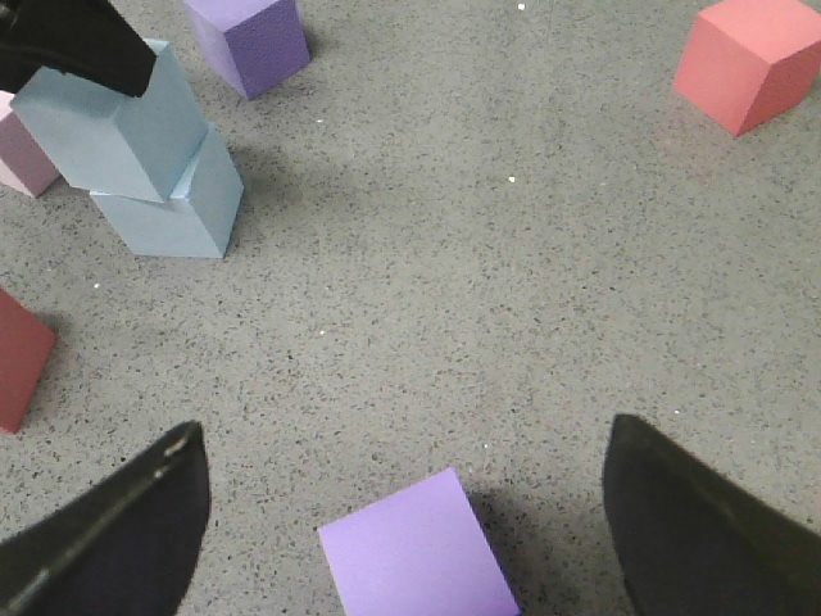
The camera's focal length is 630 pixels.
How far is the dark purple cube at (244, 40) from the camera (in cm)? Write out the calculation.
Actual size ~ 7.8 cm
Edge pixels: (204, 53), (301, 24)
Apparent size = sqrt((301 - 204)**2 + (53 - 24)**2) = 101 px
Distance = focal length * actual size / apparent size = 630 * 7.8 / 101 = 48.7 cm
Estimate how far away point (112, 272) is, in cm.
40.6
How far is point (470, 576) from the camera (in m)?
0.244
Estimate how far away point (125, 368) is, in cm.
37.0
